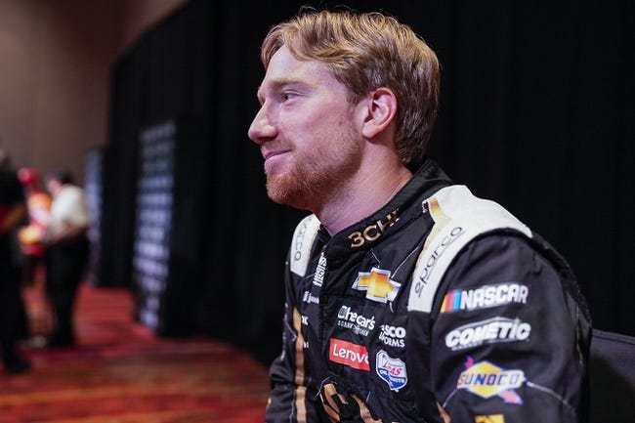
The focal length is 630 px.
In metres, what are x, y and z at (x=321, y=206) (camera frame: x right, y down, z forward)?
(0.01, -0.01, 1.19)

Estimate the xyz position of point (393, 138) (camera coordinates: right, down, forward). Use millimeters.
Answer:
(141, -136, 1179)

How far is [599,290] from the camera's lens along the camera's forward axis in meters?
2.05

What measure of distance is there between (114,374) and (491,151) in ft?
9.16

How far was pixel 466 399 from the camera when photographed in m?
0.79

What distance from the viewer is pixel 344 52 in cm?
112

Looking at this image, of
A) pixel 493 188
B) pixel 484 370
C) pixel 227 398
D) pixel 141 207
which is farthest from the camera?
pixel 141 207

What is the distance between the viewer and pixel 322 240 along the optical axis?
4.10 ft

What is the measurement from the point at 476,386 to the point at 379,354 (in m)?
0.22

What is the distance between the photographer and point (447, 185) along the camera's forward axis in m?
1.10

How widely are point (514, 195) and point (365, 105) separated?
1414 mm

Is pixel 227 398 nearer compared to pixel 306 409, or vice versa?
pixel 306 409

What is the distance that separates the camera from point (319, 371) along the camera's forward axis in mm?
1141

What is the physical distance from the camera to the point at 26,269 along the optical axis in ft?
23.8

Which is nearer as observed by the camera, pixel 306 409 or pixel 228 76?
pixel 306 409

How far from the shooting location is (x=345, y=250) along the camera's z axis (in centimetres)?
111

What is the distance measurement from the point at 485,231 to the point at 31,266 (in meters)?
7.23

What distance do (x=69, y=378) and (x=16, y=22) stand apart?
23.7 ft

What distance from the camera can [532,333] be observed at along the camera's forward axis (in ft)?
2.53

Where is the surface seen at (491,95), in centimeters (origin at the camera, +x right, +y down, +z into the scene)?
(70, -47, 254)

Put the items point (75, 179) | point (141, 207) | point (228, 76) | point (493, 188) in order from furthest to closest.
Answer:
point (75, 179), point (141, 207), point (228, 76), point (493, 188)

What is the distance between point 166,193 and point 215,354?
1.49m

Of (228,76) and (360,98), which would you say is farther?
(228,76)
